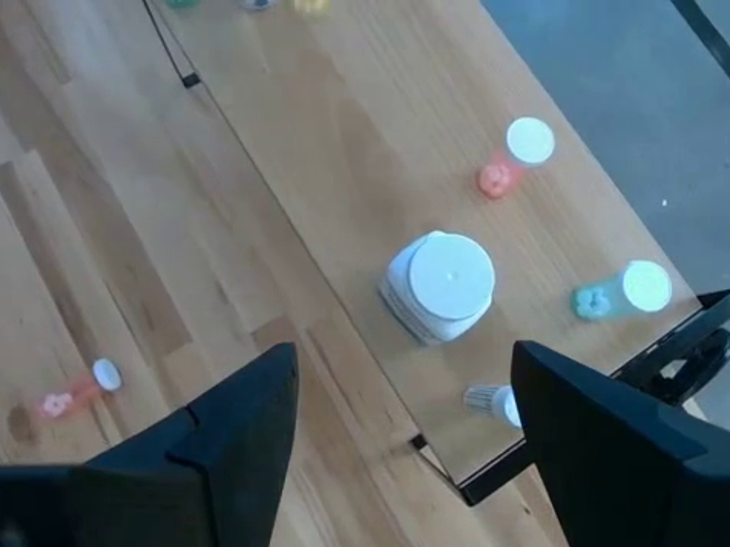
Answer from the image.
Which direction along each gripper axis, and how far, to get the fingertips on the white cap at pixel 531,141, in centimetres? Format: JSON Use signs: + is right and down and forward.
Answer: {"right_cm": 7.7, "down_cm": -3.1, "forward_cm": 17.6}
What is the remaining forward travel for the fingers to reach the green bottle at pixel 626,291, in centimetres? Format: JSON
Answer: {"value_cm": 13.7}
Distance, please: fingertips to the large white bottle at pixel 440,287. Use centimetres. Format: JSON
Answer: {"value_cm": 11.3}
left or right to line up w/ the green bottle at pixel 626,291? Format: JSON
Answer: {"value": "right"}
